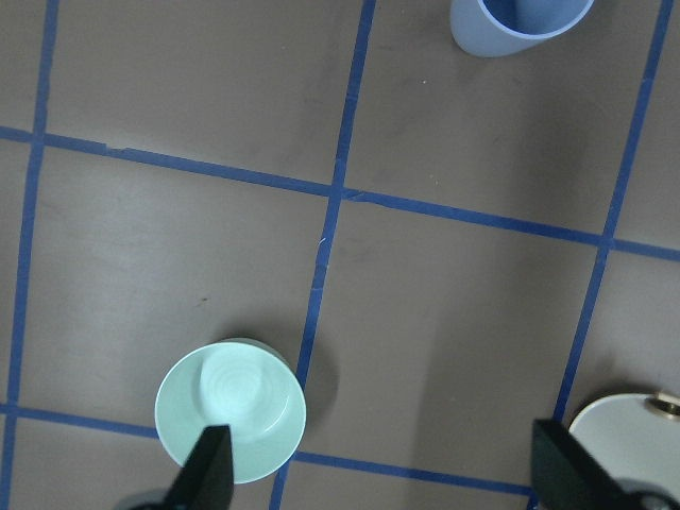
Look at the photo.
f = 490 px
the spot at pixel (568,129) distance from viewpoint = 38.9 centimetres
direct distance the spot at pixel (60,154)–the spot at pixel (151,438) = 24.0 centimetres
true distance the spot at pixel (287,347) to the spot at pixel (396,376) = 9.5 centimetres
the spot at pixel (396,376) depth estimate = 41.2 centimetres
